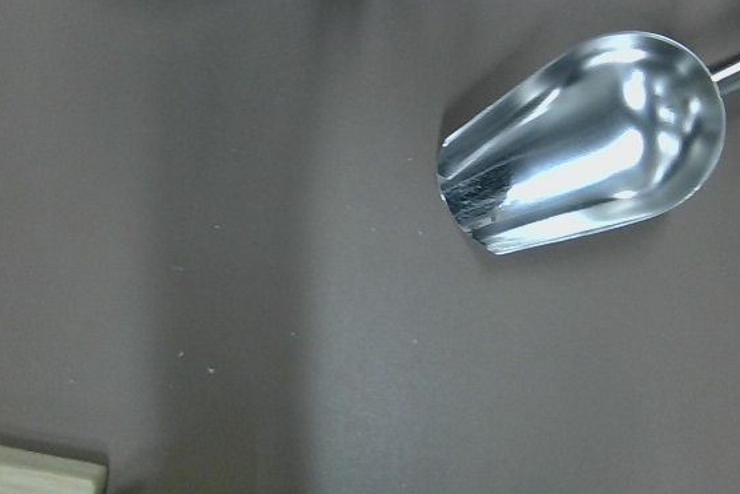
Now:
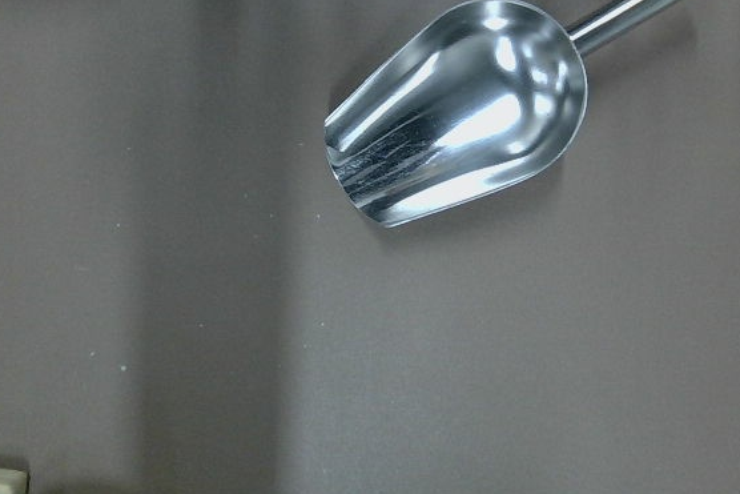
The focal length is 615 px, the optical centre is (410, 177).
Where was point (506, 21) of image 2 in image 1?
[640, 55]
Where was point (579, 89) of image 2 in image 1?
[714, 131]
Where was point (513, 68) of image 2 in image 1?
[641, 104]
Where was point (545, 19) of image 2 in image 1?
[684, 55]
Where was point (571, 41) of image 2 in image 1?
[713, 81]
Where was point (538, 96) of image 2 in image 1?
[663, 134]
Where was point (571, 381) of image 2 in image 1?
[657, 416]
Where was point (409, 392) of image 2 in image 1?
[496, 415]
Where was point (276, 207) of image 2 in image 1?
[379, 220]
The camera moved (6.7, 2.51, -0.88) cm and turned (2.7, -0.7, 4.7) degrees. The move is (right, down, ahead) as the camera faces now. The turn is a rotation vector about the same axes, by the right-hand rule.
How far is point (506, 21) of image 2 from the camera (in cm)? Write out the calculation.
Match in image 1: (640, 55)
Lens distortion: small
Corrected for the turn = (640, 55) rotated by (-2.7, 0.7, -4.7) degrees = (637, 66)
Disparity in x = 637 - 506 = 131 px
Pixels from centre = 637 - 410 = 227 px
Depth = (focal length · move right - pixels from centre · move ahead) / disparity = (615 · 6.7 - 227 · (-0.88)) / 131 = (4120.5 - (-199.76)) / 131 = 4320.26 / 131 = 33.0 cm
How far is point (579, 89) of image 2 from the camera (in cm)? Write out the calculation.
Match in image 1: (714, 131)
Lens distortion: small
Corrected for the turn = (714, 131) rotated by (-2.7, 0.7, -4.7) degrees = (719, 135)
Disparity in x = 719 - 579 = 140 px
Pixels from centre = 719 - 410 = 309 px
Depth = (focal length · move right - pixels from centre · move ahead) / disparity = (615 · 6.7 - 309 · (-0.88)) / 140 = (4120.5 - (-271.92)) / 140 = 4392.42 / 140 = 31.4 cm
